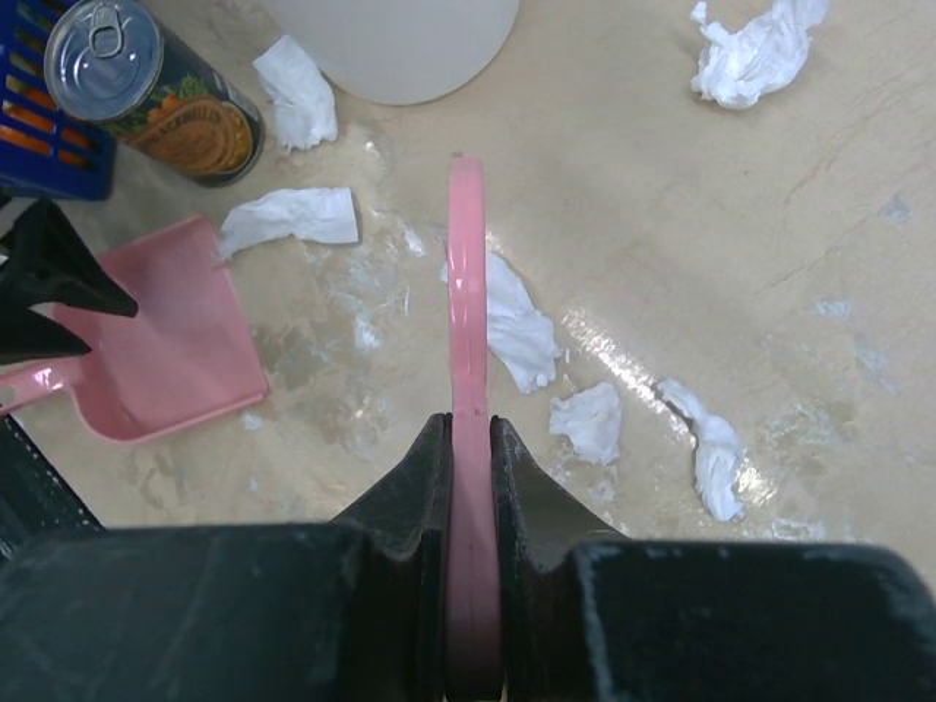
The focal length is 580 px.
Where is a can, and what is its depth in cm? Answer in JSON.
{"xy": [122, 73], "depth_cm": 31.8}
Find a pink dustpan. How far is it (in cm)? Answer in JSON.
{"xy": [167, 369], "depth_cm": 42.0}
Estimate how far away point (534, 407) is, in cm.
37.2
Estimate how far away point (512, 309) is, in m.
0.365
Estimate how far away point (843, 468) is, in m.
0.338
